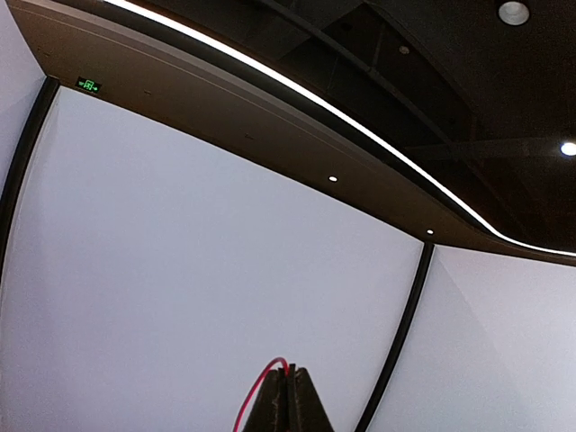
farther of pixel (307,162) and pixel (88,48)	pixel (307,162)
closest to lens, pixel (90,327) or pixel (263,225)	pixel (90,327)
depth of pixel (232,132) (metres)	3.3
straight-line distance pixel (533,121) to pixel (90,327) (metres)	2.9
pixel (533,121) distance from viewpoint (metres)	1.8
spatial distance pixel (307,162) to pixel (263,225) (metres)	2.8
